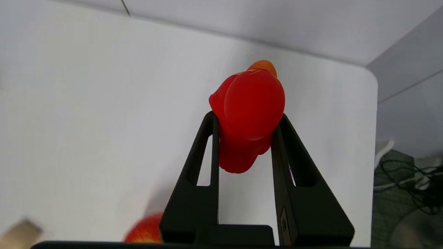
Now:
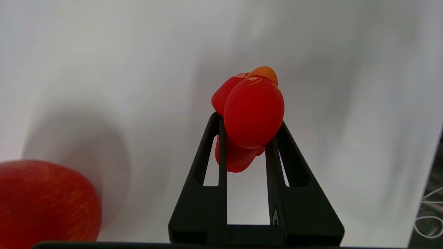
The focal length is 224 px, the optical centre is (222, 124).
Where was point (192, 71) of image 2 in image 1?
[234, 177]
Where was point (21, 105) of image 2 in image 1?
[135, 198]
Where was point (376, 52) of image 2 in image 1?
[334, 164]
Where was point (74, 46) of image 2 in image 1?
[168, 163]
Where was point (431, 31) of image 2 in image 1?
[361, 152]
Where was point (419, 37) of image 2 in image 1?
[355, 155]
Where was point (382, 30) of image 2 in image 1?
[336, 152]
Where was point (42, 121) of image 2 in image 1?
[146, 208]
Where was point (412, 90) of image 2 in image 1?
[358, 185]
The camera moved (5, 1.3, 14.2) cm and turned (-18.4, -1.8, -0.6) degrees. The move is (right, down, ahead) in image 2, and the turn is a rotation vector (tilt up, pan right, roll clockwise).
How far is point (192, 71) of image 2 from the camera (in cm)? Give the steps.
In image 1: (234, 177)
Lens distortion: small
Without the rotation = (234, 177) rotated by (18.4, 1.8, 0.6) degrees = (241, 104)
Parallax in x = 241 - 192 = 49 px
Pixels from centre = 241 - 222 = 19 px
Depth = (focal length * move right - pixels from centre * move ahead) / parallax = (224 * 5 - 19 * 14.2) / 49 = (1120 - 269.8) / 49 = 850.2 / 49 = 17.4 cm
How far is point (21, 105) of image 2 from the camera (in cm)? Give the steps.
In image 1: (135, 198)
Lens distortion: small
Without the rotation = (135, 198) rotated by (18.4, 1.8, 0.6) degrees = (147, 122)
Parallax in x = 147 - 21 = 126 px
Pixels from centre = 147 - 222 = -75 px
Depth = (focal length * move right - pixels from centre * move ahead) / parallax = (224 * 5 - (-75) * 14.2) / 126 = (1120 - (-1065)) / 126 = 2185 / 126 = 17.3 cm
